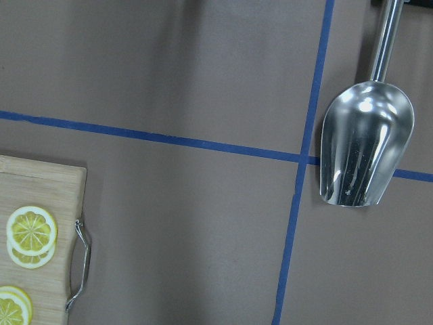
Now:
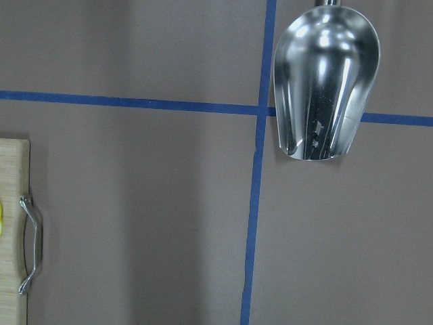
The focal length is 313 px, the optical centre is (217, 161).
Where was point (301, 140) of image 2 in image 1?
[337, 188]
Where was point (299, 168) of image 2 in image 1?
[332, 212]
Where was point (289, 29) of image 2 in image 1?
[339, 96]
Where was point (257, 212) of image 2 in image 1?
[291, 248]
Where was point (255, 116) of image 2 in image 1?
[296, 163]
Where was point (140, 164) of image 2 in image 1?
[189, 198]
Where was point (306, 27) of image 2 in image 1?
[352, 94]
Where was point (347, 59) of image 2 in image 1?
[384, 125]
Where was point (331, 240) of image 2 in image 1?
[355, 277]
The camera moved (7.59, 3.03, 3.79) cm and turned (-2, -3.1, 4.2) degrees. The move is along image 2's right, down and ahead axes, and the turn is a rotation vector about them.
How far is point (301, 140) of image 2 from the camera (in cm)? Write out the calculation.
Match in image 1: (337, 188)
Lens distortion: small
Corrected for the turn = (337, 188) rotated by (2, 3.1, -4.2) degrees = (358, 168)
Parallax in x = 358 - 301 = 57 px
Pixels from centre = 358 - 217 = 141 px
Depth = (focal length * move right - pixels from centre * move ahead) / parallax = (313 * 7.59 - 141 * 3.79) / 57 = (2375.67 - 534.39) / 57 = 1841.28 / 57 = 32.3 cm
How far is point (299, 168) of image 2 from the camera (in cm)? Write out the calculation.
Match in image 1: (332, 212)
Lens distortion: small
Corrected for the turn = (332, 212) rotated by (2, 3.1, -4.2) degrees = (354, 193)
Parallax in x = 354 - 299 = 55 px
Pixels from centre = 354 - 217 = 137 px
Depth = (focal length * move right - pixels from centre * move ahead) / parallax = (313 * 7.59 - 137 * 3.79) / 55 = (2375.67 - 519.23) / 55 = 1856.44 / 55 = 33.8 cm
